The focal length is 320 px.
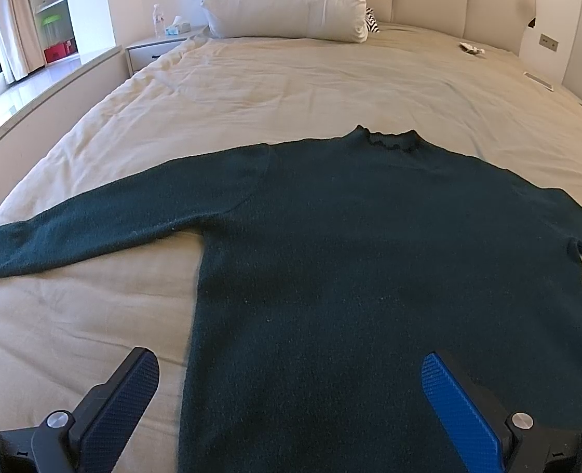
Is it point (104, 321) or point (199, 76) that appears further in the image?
point (199, 76)

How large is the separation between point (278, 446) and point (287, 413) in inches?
1.06

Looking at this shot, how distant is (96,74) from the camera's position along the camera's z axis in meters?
1.45

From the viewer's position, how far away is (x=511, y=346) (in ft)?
0.78

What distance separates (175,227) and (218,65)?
706 mm

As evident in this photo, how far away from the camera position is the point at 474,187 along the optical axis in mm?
408

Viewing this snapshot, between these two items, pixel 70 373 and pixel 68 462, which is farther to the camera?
pixel 70 373

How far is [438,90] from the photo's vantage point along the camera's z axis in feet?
2.50

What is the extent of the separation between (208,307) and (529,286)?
0.34 metres

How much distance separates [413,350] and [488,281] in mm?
124

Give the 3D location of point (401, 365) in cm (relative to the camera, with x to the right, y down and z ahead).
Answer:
(8.9, 10.3, 23.6)

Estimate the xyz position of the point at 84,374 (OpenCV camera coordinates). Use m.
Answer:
(-0.193, 0.124, 0.235)

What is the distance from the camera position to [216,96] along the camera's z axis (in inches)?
25.87

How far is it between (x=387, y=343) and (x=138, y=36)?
2.33 m

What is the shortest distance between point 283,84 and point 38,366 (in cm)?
72.7

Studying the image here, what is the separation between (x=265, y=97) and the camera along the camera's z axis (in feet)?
2.13

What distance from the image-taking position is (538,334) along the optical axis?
0.789ft

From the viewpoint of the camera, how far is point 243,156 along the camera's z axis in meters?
0.45

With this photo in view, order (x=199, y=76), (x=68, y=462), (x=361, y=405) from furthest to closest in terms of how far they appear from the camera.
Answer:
(x=199, y=76)
(x=361, y=405)
(x=68, y=462)

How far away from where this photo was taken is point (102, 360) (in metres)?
0.25

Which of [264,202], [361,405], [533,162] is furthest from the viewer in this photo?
[533,162]

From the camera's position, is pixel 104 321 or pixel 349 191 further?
pixel 349 191

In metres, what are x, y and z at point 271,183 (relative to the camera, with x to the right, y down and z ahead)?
(-0.024, -0.067, 0.400)
